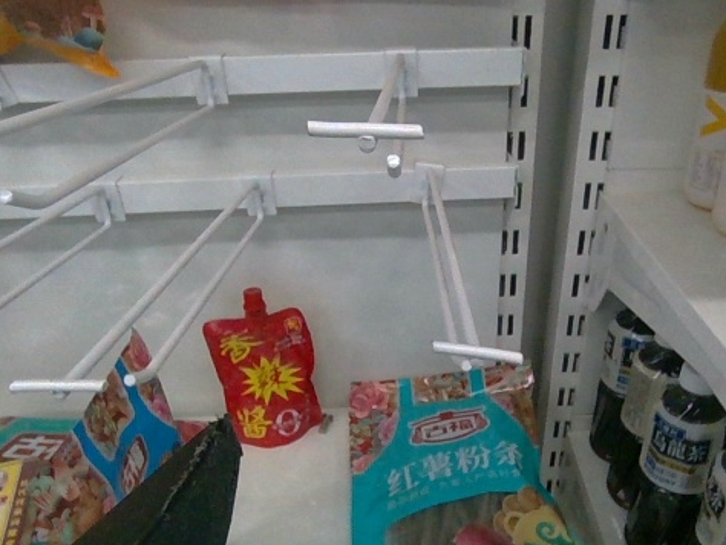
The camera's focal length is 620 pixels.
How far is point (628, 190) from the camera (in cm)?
58.7
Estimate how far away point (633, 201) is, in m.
0.567
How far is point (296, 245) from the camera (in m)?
0.593
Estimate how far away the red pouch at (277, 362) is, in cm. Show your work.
True size ≈ 9.3 cm
Edges: (221, 380), (313, 351)
Size in pixels = √((313 - 221)² + (380 - 351)²) = 96 px
Depth = focal length × true size / size in pixels = 620 × 9.3 / 96 = 60.1 cm
